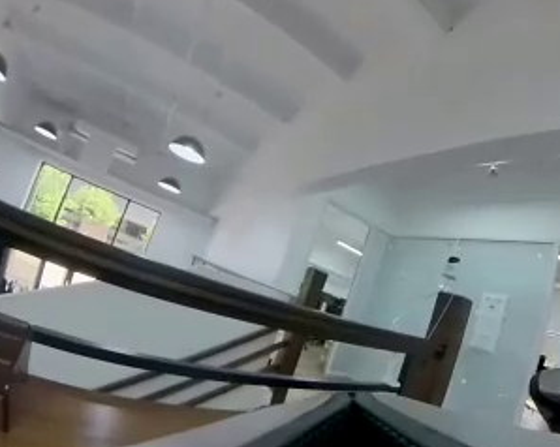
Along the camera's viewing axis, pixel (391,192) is 415 centimetres out.
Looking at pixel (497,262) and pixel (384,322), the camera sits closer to pixel (497,262).
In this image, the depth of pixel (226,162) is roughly 610 centimetres.
